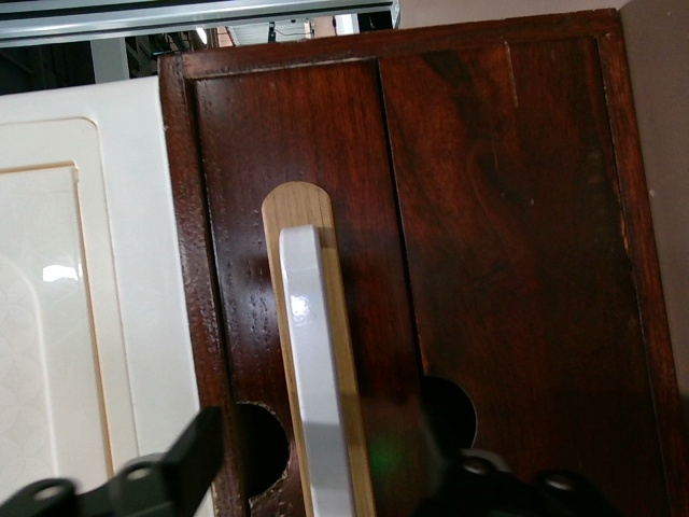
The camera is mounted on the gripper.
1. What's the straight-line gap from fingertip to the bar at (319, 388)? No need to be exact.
approx 0.02 metres
